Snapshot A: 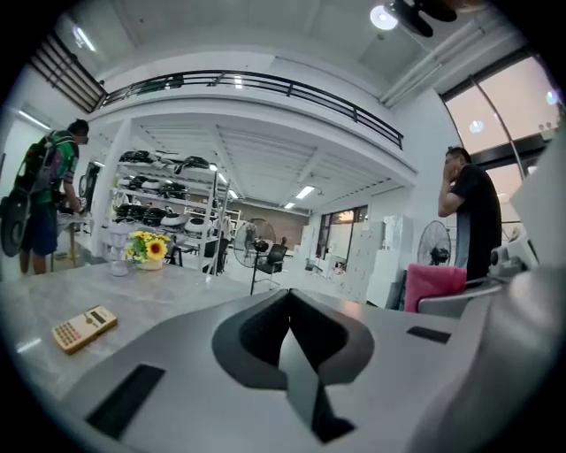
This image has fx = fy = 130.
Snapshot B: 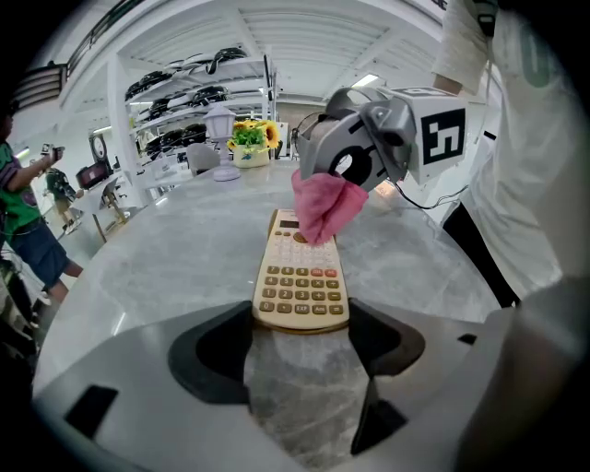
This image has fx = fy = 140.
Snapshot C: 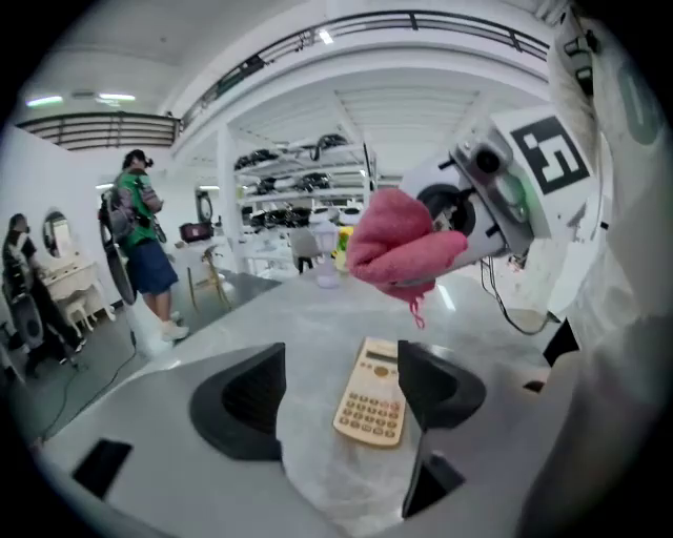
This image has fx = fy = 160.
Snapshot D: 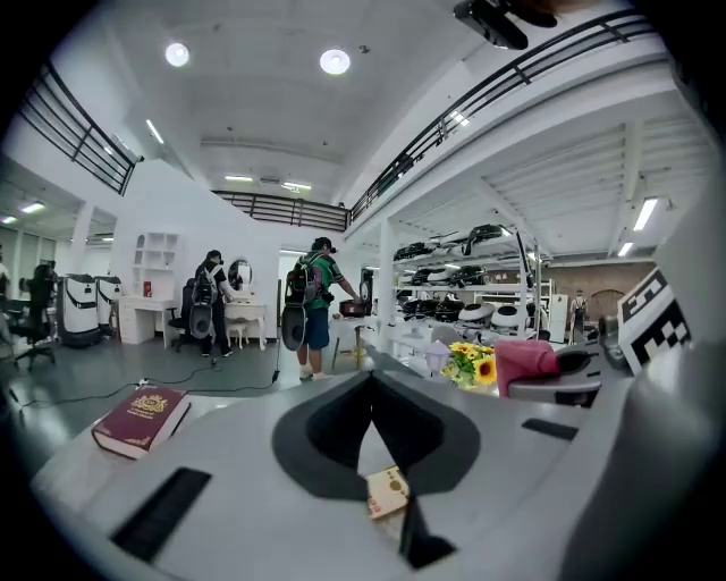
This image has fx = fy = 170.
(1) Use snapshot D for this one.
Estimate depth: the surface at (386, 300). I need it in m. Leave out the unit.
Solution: 2.76
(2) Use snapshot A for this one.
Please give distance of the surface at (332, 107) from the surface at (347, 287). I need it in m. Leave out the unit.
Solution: 3.91
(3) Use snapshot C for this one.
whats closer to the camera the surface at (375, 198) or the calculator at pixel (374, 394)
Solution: surface at (375, 198)
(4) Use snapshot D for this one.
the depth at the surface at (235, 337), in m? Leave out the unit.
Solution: 2.46
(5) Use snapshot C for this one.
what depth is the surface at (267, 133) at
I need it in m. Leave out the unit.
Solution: 2.36
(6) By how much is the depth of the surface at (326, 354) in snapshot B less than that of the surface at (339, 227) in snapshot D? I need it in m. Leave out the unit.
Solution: 4.73
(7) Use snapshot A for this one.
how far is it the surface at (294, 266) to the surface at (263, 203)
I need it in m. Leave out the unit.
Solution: 2.50
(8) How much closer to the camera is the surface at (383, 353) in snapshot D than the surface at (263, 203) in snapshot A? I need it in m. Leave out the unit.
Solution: 1.73
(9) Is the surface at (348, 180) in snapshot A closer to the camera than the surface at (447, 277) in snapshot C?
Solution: nope
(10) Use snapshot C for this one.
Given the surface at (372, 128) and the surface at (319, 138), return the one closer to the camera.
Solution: surface at (319, 138)
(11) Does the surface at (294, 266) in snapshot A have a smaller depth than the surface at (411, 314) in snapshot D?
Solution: nope
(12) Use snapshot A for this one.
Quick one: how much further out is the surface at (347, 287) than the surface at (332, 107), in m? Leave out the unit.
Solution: 1.06
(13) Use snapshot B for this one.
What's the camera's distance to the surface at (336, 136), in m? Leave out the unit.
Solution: 0.10
